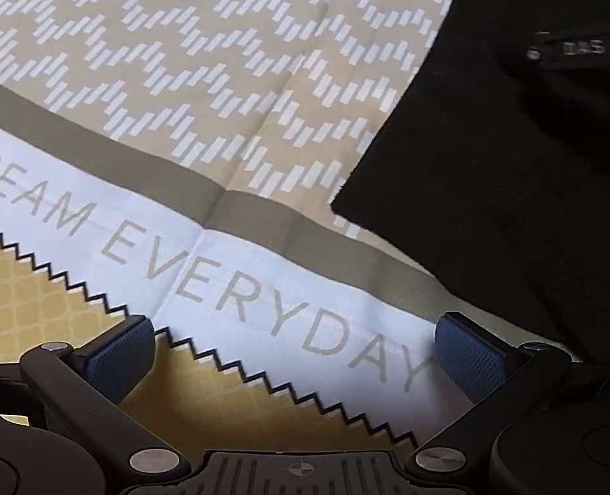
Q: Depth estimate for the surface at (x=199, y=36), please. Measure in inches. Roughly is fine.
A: 10
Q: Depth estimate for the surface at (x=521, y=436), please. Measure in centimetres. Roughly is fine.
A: 7
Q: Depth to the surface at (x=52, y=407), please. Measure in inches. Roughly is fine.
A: 3
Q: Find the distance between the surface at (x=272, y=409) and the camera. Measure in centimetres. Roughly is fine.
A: 17
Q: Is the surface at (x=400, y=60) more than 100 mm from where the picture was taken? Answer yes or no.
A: Yes.
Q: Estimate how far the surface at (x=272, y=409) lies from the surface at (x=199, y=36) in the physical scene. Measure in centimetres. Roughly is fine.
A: 20
